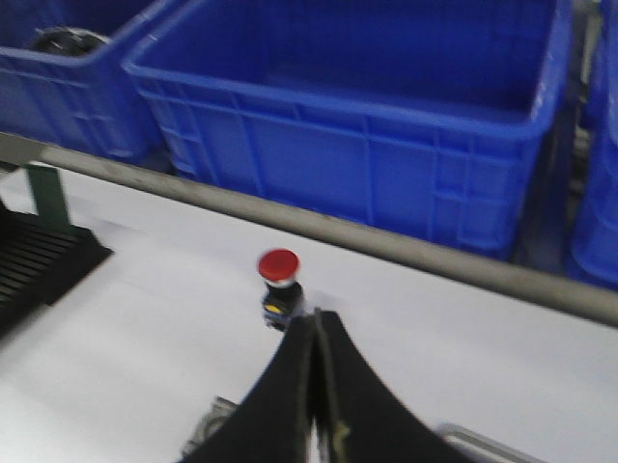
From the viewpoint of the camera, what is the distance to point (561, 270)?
1.480 feet

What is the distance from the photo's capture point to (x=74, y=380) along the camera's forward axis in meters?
0.425

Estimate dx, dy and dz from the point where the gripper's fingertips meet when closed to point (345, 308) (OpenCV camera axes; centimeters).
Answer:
(3.6, 5.5, 35.7)

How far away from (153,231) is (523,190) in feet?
1.361

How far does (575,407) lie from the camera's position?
0.381 m

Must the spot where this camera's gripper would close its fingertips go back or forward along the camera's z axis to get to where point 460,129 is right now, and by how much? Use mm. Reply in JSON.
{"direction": "forward", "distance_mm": 269}

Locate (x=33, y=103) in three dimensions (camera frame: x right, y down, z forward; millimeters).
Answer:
(-364, -156, 640)

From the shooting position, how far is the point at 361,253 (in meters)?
0.541

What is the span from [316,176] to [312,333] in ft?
1.355

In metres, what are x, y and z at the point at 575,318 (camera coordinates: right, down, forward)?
(0.252, 0.092, 0.450)

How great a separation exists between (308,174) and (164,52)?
226 millimetres

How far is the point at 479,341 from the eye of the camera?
17.10 inches

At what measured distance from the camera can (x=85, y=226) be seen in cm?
60.0

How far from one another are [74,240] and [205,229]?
0.468ft

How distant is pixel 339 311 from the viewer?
47.1cm

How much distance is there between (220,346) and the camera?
0.445 m

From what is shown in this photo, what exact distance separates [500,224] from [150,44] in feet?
1.382

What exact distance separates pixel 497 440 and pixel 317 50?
23.02 inches

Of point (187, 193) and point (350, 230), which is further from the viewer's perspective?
point (187, 193)

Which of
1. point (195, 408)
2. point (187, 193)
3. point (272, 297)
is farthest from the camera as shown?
point (187, 193)

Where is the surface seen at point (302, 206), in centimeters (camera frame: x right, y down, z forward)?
(-0.4, -1.6, 55.7)

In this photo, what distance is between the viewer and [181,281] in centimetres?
51.6

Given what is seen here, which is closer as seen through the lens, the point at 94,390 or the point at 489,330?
the point at 94,390

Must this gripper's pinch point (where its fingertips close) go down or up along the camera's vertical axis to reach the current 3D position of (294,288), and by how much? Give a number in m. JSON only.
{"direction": "down", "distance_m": 0.031}

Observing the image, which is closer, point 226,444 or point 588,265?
point 226,444

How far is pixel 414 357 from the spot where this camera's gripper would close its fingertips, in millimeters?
335

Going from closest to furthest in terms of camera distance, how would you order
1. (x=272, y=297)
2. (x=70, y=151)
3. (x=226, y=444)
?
(x=226, y=444) < (x=272, y=297) < (x=70, y=151)
